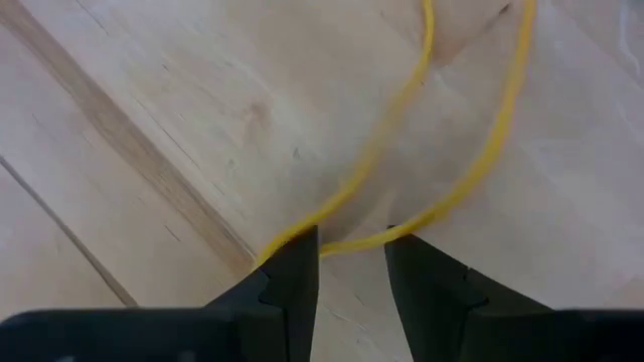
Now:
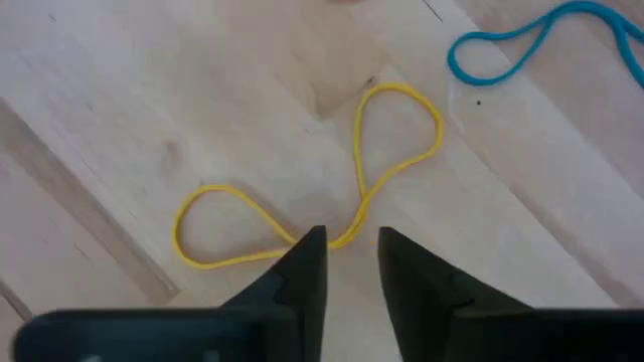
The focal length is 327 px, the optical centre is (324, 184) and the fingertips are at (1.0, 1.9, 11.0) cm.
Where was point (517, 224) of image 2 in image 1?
out of view
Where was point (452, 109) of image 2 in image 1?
[624, 38]
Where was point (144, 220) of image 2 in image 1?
[234, 196]
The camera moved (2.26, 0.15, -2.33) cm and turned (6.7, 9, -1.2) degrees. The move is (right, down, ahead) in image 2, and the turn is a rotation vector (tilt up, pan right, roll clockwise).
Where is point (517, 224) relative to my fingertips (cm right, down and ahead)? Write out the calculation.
Same point in image 1: out of view, so can't triangulate
Depth by eye ≈ 14.5 cm
Right of the camera = (x − centre x) × depth / focal length = (517 − 324) × 14.5 / 327 = 8.6 cm
Down from the camera = (y − centre y) × depth / focal length = (224 − 184) × 14.5 / 327 = 1.8 cm
Offset = (right, down, depth) − fingertips = (8.6, 1.8, 14.5) − (1.0, 1.9, 11.0) = (7.6, -0.1, 3.5) cm
Between the fingers? no
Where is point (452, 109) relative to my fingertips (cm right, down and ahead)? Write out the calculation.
Same point in image 1: (624, 38)
Lens distortion: small
With the camera's turn undone = (624, 38) rotated by (-6.7, -9, 1.2) degrees = (534, 100)
Shift in x = 534 − 452 = 82 px
Pixels from centre = 534 − 324 = 210 px
Depth = (focal length × move right − pixels from centre × move ahead) / shift = (327 × 2.26 − 210 × (-2.33)) / 82 = (739.02 − (-489.3)) / 82 = 1228.32 / 82 = 15.0 cm
Right of the camera = (x − centre x) × depth / focal length = (452 − 324) × 15.0 / 327 = 5.9 cm
Down from the camera = (y − centre y) × depth / focal length = (109 − 184) × 15.0 / 327 = -3.4 cm
Offset = (right, down, depth) − fingertips = (5.9, -3.4, 15.0) − (1.0, 1.9, 11.0) = (4.9, -5.3, 4.0) cm
Between the fingers? no
